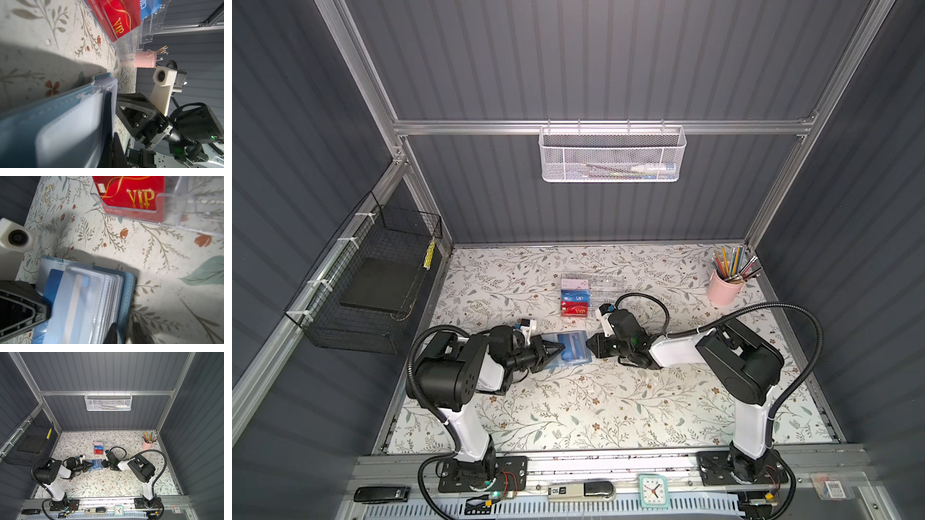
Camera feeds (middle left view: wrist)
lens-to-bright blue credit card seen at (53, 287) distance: 11.8 cm
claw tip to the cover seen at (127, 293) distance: 2.9 cm
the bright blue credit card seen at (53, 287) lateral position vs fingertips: left: 7.8 cm
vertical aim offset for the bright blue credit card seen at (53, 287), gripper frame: up: 1.7 cm
